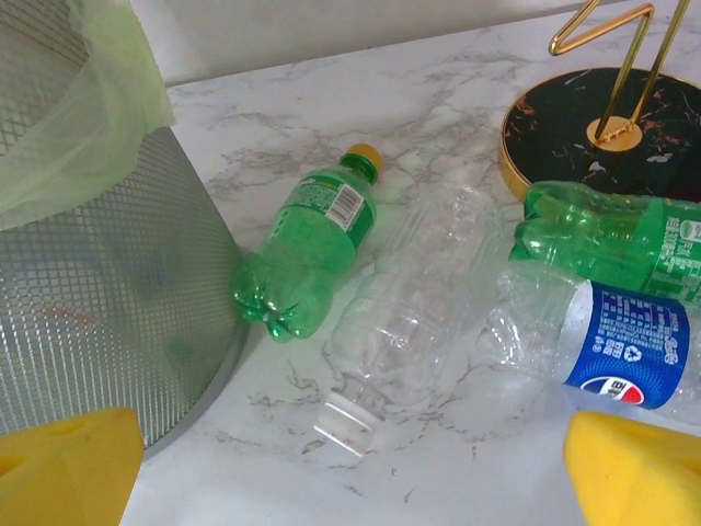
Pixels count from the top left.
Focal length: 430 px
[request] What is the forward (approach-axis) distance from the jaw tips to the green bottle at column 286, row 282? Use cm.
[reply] 15.0 centimeters.
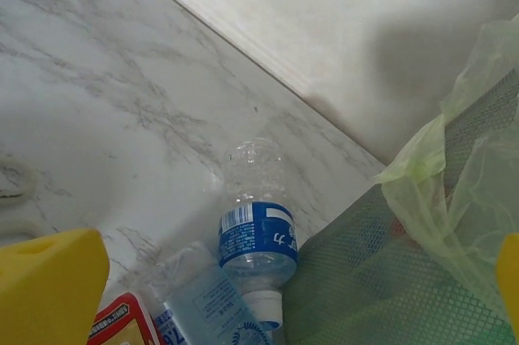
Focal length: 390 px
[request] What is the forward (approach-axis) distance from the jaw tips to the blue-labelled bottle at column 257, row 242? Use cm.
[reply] 14.6 centimeters.
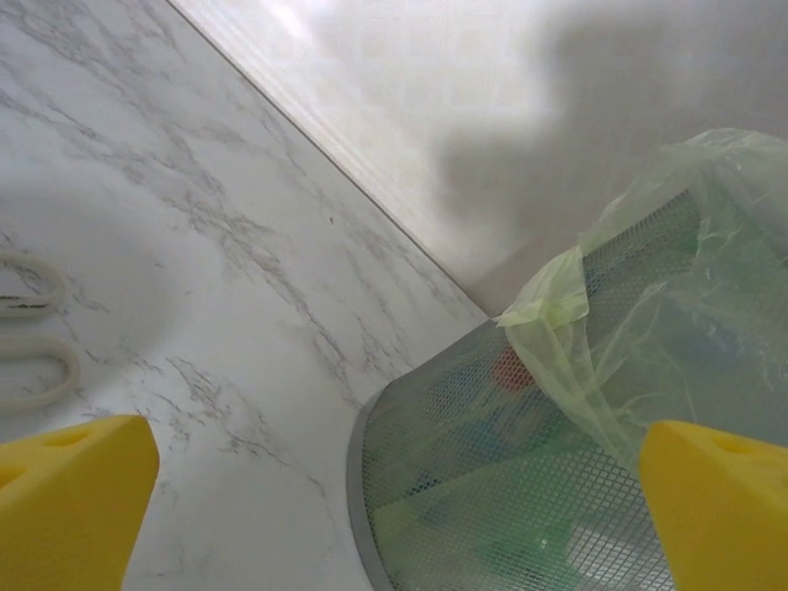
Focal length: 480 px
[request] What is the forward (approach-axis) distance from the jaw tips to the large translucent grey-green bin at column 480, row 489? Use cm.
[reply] 10.6 centimeters.
